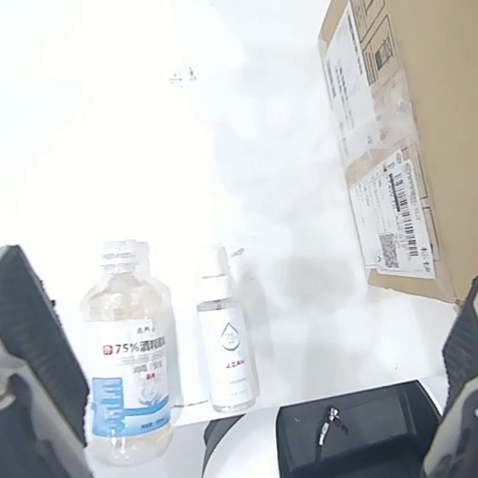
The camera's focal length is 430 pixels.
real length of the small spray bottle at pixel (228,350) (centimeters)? 14.6cm.
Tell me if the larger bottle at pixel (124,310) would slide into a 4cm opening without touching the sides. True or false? False.
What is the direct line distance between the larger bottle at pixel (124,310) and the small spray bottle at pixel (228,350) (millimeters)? 91mm.
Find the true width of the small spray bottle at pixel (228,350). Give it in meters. 0.039m.
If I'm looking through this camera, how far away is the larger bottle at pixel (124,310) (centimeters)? 34.1cm.
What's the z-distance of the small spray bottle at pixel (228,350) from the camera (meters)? 0.360m.
